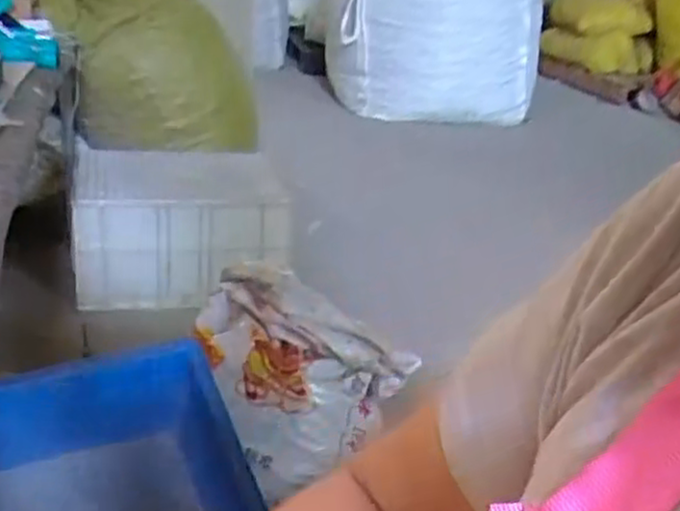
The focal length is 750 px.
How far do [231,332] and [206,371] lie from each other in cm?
31.9

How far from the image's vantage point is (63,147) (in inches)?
83.32

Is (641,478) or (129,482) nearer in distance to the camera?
(641,478)

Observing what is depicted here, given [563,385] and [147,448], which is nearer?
[563,385]

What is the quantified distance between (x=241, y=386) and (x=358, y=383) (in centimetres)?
20.5

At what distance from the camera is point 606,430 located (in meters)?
0.240

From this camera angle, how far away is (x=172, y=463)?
0.763m

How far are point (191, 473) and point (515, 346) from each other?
0.544 metres

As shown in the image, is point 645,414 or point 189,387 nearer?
point 645,414

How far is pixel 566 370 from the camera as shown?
26.4 centimetres

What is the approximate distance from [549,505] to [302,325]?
893 millimetres

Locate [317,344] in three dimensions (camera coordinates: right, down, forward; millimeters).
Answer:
(-34, 136, 1131)

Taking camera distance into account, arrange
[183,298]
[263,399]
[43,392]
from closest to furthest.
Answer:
[43,392]
[263,399]
[183,298]

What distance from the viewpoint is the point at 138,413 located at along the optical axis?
74.1cm

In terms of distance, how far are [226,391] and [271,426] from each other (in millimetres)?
80

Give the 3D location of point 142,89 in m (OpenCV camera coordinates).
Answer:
(-0.547, -0.460, 2.091)

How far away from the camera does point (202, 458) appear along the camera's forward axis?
2.534 feet

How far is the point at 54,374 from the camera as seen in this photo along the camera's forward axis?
686 millimetres

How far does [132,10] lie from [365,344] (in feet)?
5.308

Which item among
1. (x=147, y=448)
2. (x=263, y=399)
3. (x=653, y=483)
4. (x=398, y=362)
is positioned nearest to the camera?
(x=653, y=483)

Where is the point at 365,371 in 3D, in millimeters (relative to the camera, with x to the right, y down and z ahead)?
(38, 181, 1158)

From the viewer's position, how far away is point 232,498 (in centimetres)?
77.8

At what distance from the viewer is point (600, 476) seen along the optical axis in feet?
0.755
